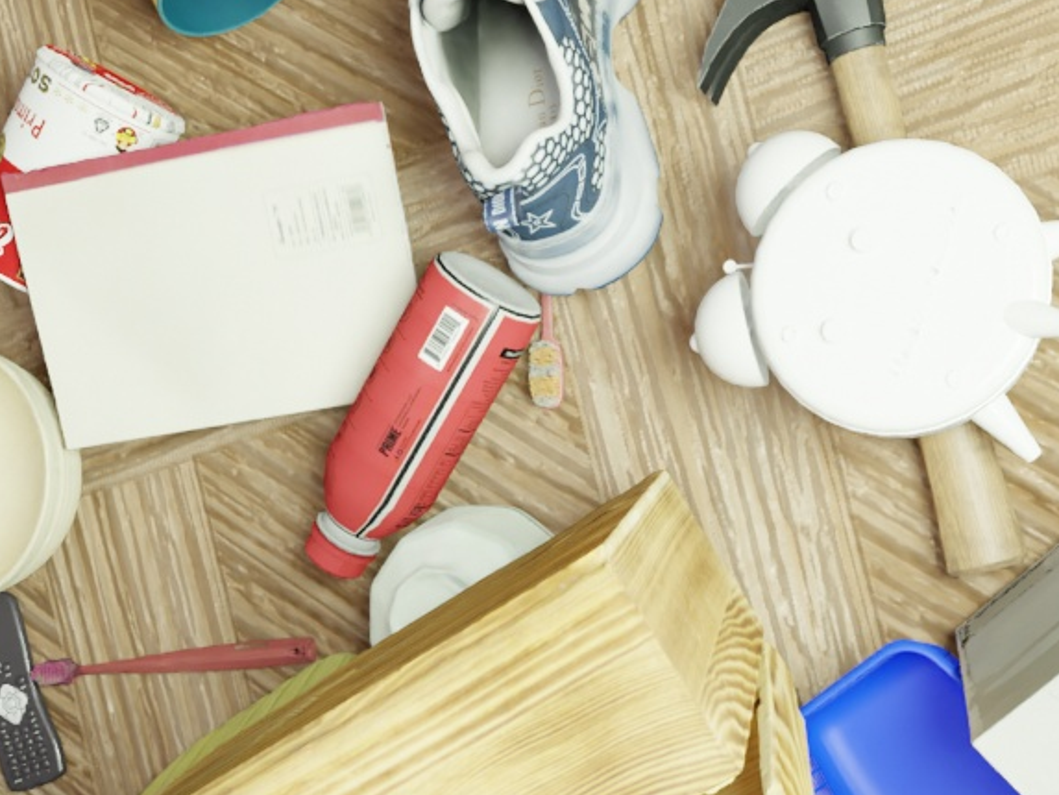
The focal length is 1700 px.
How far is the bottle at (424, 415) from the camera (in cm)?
87.3
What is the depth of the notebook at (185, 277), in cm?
89.7
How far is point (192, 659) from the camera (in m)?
0.967
